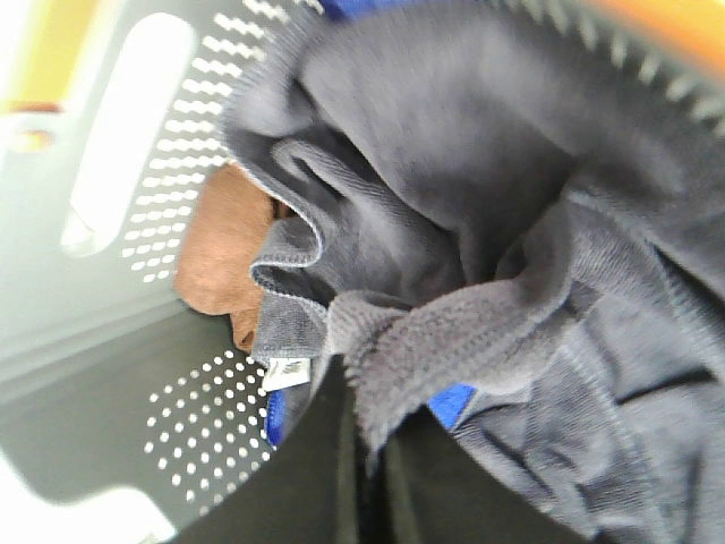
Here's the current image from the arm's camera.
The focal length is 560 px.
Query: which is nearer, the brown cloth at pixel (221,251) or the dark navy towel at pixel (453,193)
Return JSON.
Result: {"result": "dark navy towel"}
